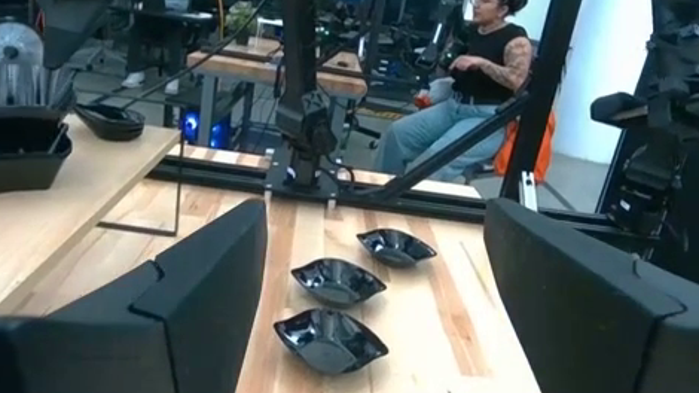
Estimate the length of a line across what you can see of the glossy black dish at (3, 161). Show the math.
True size: about 4.9 cm
Edges: (3, 134), (3, 192)
Size in pixels = 192 - 134 = 58 px
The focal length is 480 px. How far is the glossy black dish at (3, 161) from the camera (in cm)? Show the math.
Distance = focal length * true size / size in pixels = 480 * 4.9 / 58 = 40.6 cm
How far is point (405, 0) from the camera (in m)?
4.29
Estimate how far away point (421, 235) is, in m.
0.76
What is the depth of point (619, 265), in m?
0.07
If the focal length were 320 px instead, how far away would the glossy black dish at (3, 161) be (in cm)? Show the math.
Distance = focal length * true size / size in pixels = 320 * 4.9 / 58 = 27.0 cm
